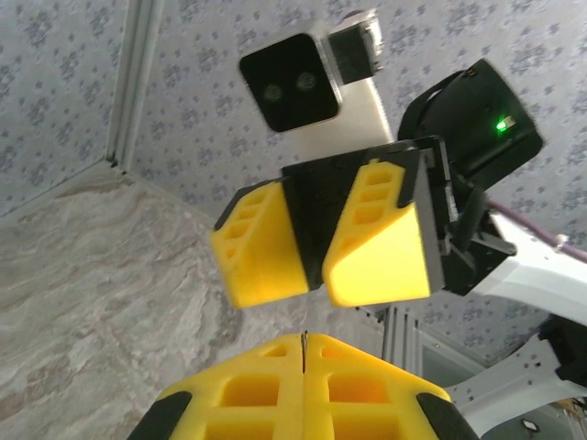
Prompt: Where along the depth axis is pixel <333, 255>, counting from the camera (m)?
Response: The depth is 0.115 m.

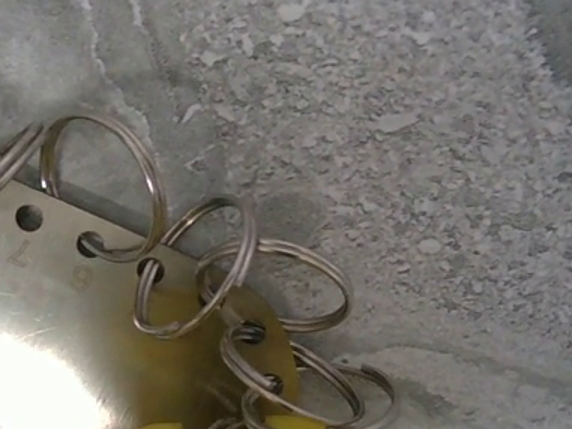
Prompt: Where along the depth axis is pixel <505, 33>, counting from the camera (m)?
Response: The depth is 0.093 m.

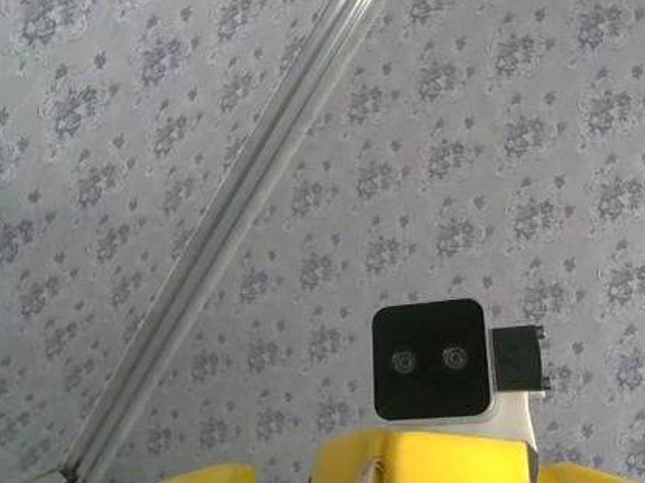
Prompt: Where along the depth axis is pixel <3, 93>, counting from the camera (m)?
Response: The depth is 0.467 m.

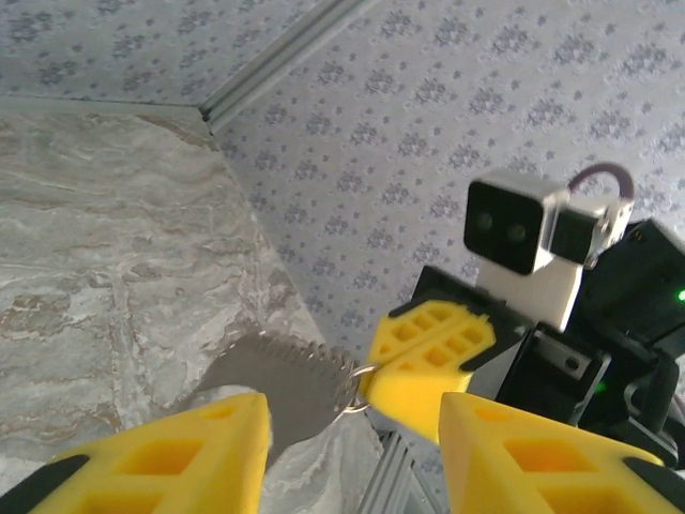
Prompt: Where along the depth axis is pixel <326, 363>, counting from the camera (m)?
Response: The depth is 0.169 m.

